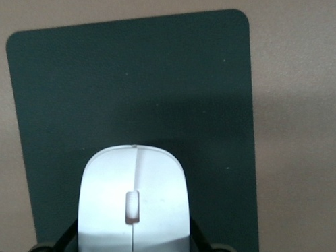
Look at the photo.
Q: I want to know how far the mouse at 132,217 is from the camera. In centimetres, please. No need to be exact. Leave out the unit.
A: 12
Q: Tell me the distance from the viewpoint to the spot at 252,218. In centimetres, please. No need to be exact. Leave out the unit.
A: 19
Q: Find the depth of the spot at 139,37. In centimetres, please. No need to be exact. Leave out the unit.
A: 18
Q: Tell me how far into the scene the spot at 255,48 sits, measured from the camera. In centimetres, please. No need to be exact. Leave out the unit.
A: 18
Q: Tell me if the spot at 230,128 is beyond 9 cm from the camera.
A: yes
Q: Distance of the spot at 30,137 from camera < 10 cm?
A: no
